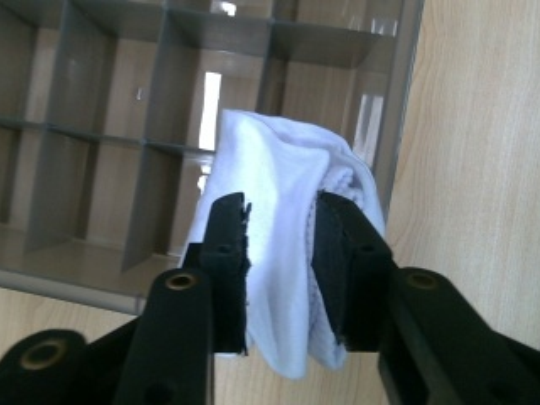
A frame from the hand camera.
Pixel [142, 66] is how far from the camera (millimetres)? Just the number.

242

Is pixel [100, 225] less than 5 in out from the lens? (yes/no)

No

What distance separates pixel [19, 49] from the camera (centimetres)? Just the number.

23.8

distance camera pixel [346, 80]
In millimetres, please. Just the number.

240

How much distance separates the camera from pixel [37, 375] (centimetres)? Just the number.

5.1

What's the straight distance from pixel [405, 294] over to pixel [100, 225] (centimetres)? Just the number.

22.5

